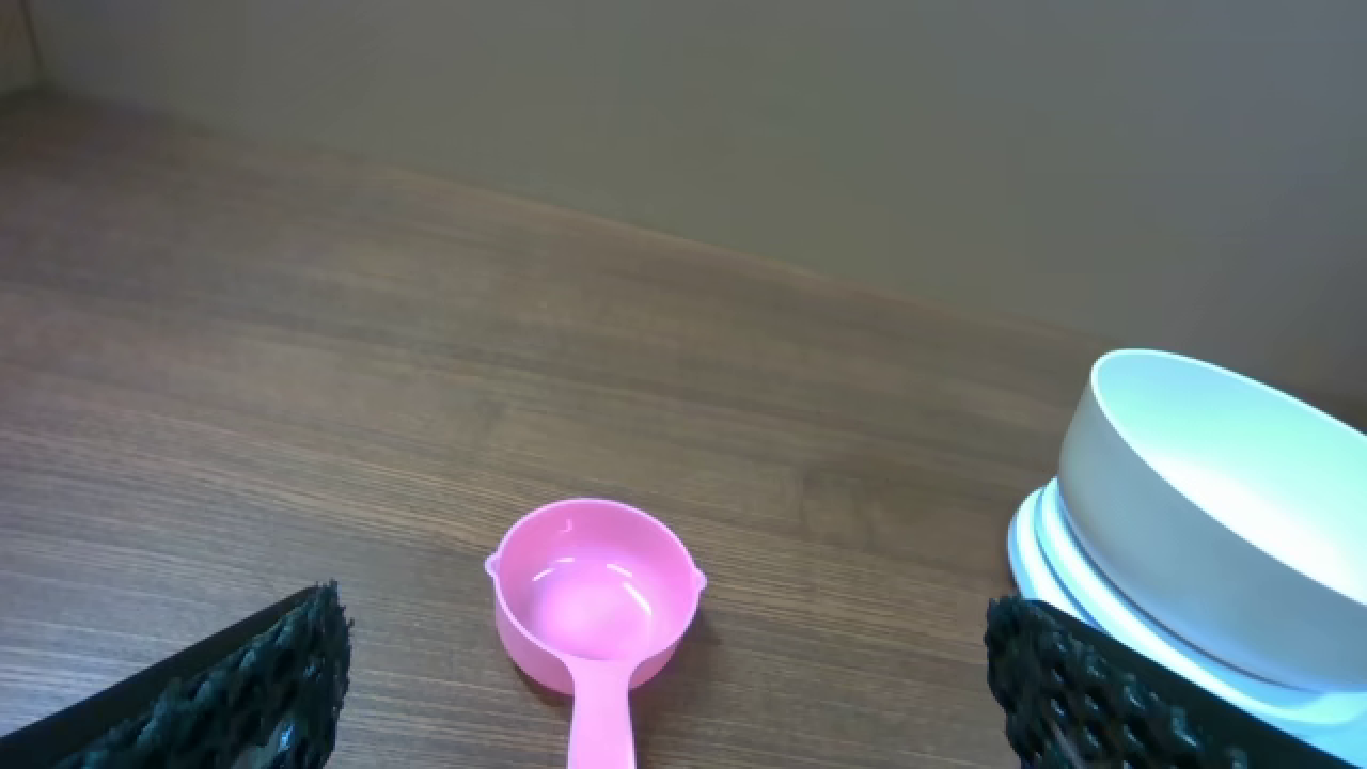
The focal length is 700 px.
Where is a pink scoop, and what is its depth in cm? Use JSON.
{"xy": [601, 579], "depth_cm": 27.8}
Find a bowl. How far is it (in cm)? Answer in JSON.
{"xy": [1212, 473], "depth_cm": 35.6}
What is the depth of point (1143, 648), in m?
0.279
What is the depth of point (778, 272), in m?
0.589
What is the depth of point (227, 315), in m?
0.373
